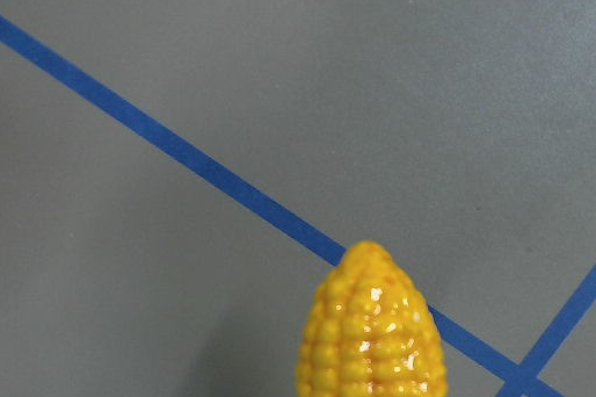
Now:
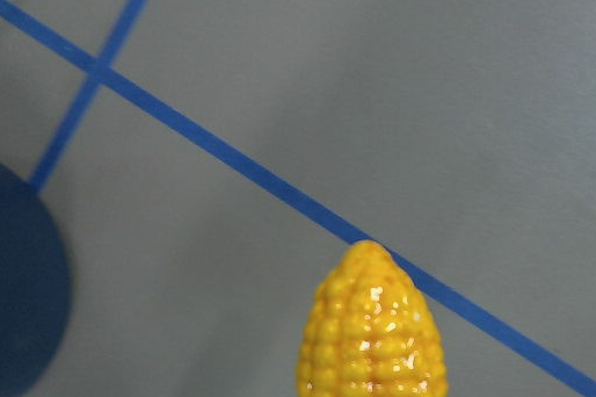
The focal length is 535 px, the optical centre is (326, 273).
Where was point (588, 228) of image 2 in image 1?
[393, 105]
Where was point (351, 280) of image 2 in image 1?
moved
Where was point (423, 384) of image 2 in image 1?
moved
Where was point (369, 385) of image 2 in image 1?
moved
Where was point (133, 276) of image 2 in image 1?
out of view
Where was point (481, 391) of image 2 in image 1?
[275, 296]
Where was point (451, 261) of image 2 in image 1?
[240, 145]
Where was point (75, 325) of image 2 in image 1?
out of view
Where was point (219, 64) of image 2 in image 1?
out of view
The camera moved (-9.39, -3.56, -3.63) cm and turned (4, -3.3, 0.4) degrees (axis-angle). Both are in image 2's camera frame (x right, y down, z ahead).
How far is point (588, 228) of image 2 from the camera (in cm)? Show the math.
Same point in image 1: (393, 105)
Lens distortion: small
Corrected for the turn = (393, 105) rotated by (-4, 3.3, -0.4) degrees = (422, 143)
Disparity in x = 422 − 588 = -166 px
Pixels from centre = 422 − 326 = 96 px
Depth = (focal length × move right − pixels from centre × move ahead) / disparity = (535 × (-9.39) − 96 × (-3.63)) / (-166) = (-5023.65 − (-348.48)) / (-166) = -4675.17 / (-166) = 28.2 cm
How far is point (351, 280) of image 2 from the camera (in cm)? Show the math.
Same point in image 1: it moved, so can't triangulate
Depth ≈ 14.0 cm
